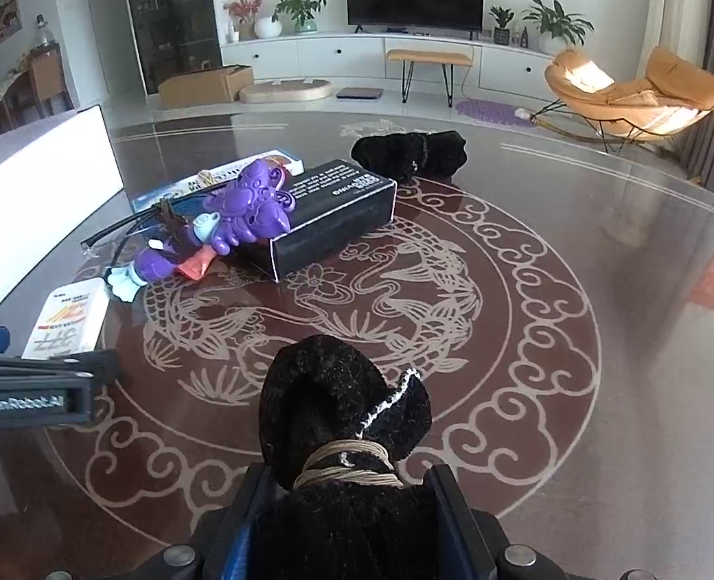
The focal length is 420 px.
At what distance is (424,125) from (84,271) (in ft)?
1.33

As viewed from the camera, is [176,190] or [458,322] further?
[176,190]

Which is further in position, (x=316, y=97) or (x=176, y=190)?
(x=316, y=97)

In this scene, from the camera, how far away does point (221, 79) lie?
2.44 m

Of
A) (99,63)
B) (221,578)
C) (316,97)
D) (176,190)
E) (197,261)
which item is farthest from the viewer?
(99,63)

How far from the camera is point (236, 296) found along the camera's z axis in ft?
0.83

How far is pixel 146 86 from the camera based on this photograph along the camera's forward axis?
2955 mm

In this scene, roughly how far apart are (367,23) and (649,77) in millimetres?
1747

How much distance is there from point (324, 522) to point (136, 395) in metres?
0.16

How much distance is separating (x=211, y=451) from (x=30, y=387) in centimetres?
8.8

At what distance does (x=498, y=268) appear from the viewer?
27.2 cm

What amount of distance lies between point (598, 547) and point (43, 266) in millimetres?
435

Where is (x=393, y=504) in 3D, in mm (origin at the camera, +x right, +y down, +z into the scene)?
(9, 52, 94)

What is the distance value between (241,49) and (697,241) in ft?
10.07

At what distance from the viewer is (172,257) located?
0.24 metres

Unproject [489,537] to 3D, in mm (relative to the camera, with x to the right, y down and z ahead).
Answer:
(30, 53, 77)

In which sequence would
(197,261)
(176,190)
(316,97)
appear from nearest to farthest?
(197,261) < (176,190) < (316,97)

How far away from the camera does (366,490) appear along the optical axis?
0.10 metres

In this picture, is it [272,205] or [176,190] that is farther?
[176,190]

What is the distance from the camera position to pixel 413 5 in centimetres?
227.0

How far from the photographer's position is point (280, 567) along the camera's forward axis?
80 millimetres

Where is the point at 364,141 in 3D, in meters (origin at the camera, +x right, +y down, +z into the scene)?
(0.007, -0.124, 0.334)

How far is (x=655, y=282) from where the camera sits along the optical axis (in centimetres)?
26.9
